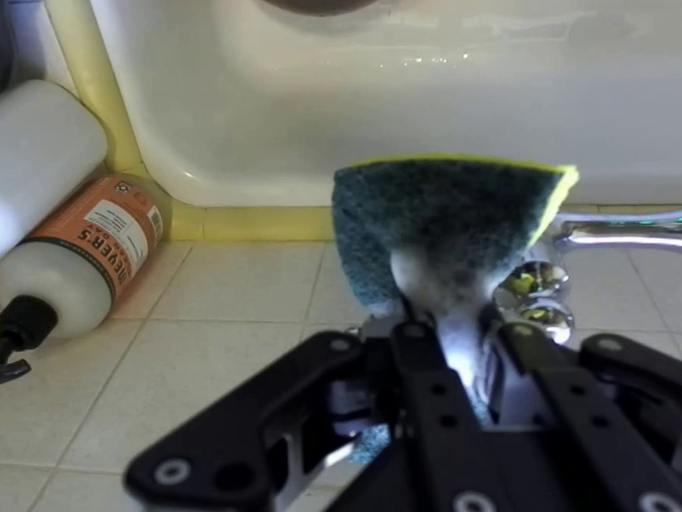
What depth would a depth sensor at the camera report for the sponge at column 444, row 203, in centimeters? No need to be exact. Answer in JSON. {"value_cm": 14}
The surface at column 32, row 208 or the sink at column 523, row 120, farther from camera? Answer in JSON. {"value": "sink at column 523, row 120"}
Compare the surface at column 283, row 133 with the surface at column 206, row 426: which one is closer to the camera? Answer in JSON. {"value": "surface at column 206, row 426"}
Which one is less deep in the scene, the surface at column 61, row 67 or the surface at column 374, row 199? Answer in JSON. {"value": "surface at column 374, row 199"}
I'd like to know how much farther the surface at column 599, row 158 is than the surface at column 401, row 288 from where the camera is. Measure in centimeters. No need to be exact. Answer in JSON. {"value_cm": 24}
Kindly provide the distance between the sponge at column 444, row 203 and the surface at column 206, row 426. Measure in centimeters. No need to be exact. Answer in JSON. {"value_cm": 8}
